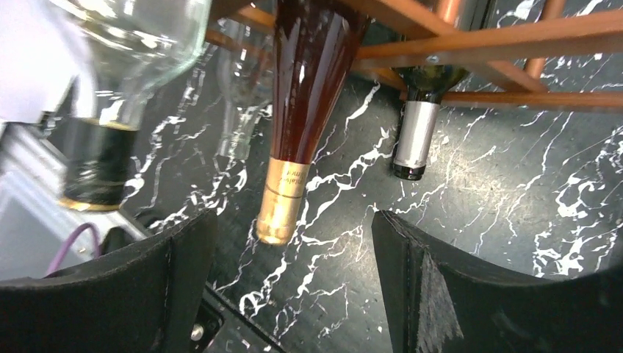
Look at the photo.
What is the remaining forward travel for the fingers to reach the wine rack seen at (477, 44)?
6.7 cm.
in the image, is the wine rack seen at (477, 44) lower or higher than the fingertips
Higher.
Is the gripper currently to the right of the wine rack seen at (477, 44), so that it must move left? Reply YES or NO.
NO.
